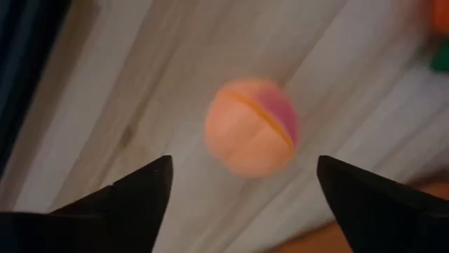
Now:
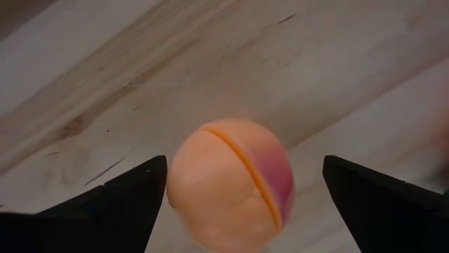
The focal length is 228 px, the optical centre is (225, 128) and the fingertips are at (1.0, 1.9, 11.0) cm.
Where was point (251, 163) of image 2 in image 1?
[257, 104]
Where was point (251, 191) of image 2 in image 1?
[262, 124]
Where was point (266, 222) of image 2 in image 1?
[279, 143]
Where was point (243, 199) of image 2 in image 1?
[258, 132]
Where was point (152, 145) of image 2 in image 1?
[185, 123]
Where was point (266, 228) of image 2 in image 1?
[280, 146]
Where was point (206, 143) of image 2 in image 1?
[224, 103]
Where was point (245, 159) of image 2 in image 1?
[252, 103]
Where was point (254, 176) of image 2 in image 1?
[261, 112]
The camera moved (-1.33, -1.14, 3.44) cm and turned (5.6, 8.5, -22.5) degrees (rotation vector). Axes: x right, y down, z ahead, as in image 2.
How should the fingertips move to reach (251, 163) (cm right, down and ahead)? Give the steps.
In image 1: (257, 104)
Lens distortion: small
Without the rotation = (257, 104) rotated by (-5.6, -8.5, 22.5) degrees = (226, 133)
Disparity in y = 133 - 163 = -30 px
Pixels from centre = 133 - 128 = 5 px
Depth = (focal length · move down - pixels from centre · move ahead) / disparity = (228 · (-1.14) - 5 · 3.44) / (-30) = (-259.92 - 17.2) / (-30) = -277.12 / (-30) = 9.2 cm
Right of the camera = (x - centre x) · depth / focal length = (251 - 225) · 9.2 / 228 = 1.0 cm
Down from the camera = (y - centre y) · depth / focal length = (163 - 128) · 9.2 / 228 = 1.4 cm
From the fingertips = (right, down, depth) - fingertips = (1.0, 1.4, 9.2) - (1.0, 1.9, 11.0) = (0.0, -0.5, -1.8) cm
Would the fingertips close on that exact spot? maybe
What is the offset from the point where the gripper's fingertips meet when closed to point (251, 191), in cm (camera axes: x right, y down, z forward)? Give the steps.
In image 1: (262, 124)
Lens distortion: small
Without the rotation = (262, 124) rotated by (-5.6, -8.5, 22.5) degrees = (223, 154)
Disparity in y = 154 - 191 = -37 px
Pixels from centre = 154 - 128 = 26 px
Depth = (focal length · move down - pixels from centre · move ahead) / disparity = (228 · (-1.14) - 26 · 3.44) / (-37) = (-259.92 - 89.44) / (-37) = -349.36 / (-37) = 9.4 cm
Right of the camera = (x - centre x) · depth / focal length = (251 - 225) · 9.4 / 228 = 1.1 cm
Down from the camera = (y - centre y) · depth / focal length = (191 - 128) · 9.4 / 228 = 2.6 cm
From the fingertips = (right, down, depth) - fingertips = (1.1, 2.6, 9.4) - (1.0, 1.9, 11.0) = (0.1, 0.7, -1.6) cm
Would the fingertips close on that exact spot? yes
